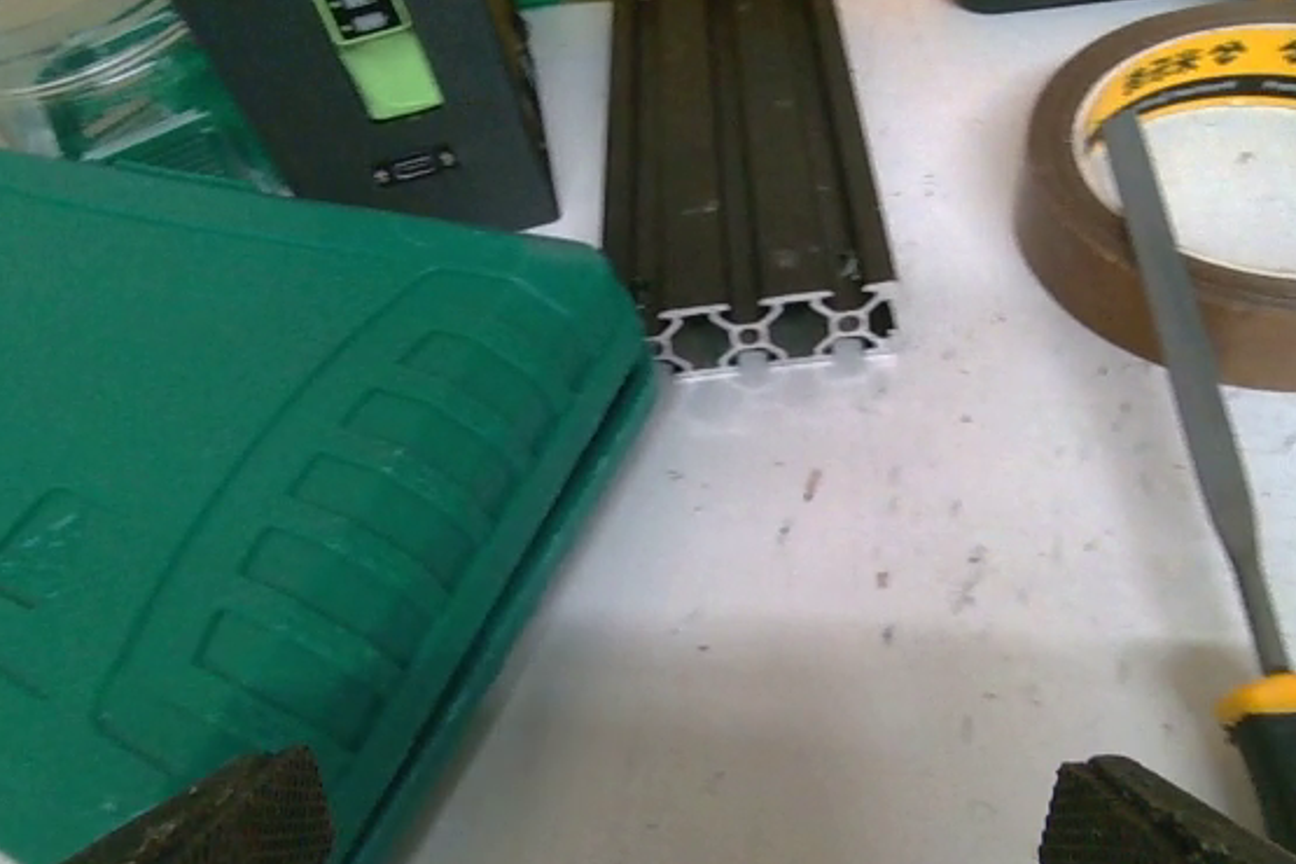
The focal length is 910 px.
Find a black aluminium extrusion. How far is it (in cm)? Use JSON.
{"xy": [748, 246], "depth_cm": 18.8}
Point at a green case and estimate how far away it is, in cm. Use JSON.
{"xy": [276, 456], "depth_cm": 13.6}
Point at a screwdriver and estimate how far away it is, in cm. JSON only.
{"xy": [1292, 722], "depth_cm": 12.2}
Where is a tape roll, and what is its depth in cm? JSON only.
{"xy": [1292, 332], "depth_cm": 15.7}
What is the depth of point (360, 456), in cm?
13.3
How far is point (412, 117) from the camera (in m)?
0.201
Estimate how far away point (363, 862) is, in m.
0.129
